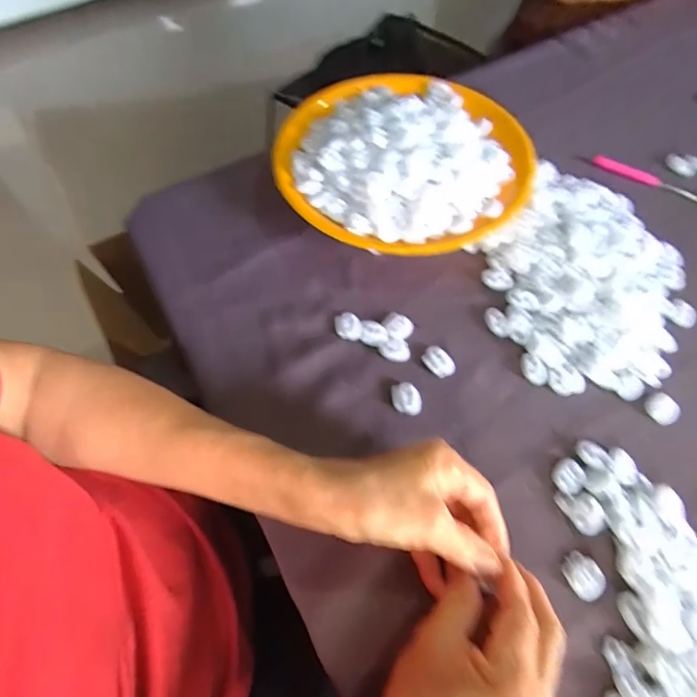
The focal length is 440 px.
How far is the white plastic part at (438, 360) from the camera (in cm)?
35.3
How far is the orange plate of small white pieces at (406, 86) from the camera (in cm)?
42.0
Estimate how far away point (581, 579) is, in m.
0.28
